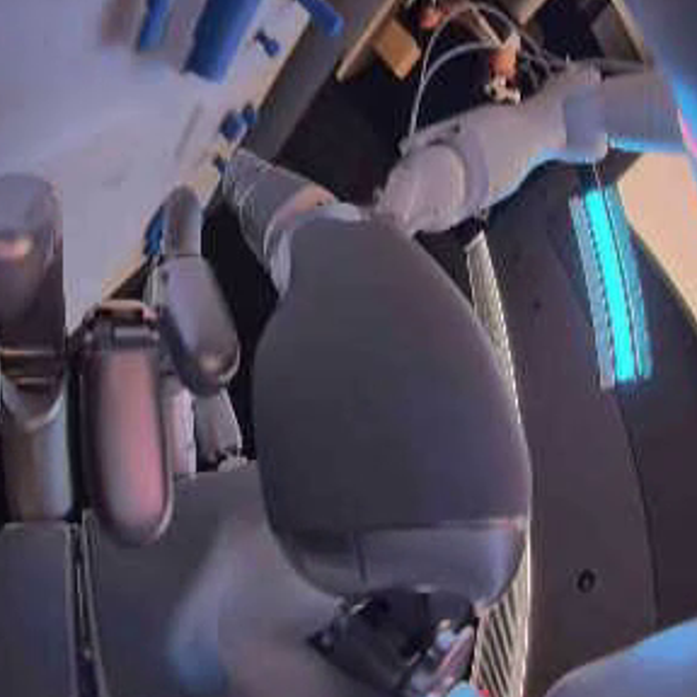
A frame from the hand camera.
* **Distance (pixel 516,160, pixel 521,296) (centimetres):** 238
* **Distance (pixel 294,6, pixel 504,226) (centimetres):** 322
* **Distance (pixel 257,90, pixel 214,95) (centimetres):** 10
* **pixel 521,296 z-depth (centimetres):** 247
